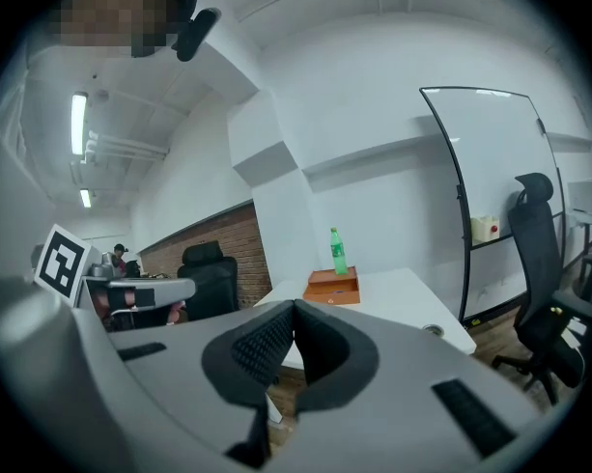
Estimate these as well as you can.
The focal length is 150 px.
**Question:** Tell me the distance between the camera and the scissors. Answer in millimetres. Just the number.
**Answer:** not visible

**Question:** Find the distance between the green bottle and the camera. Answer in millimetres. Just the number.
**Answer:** 702

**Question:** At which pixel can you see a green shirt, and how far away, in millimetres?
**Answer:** no green shirt in this image

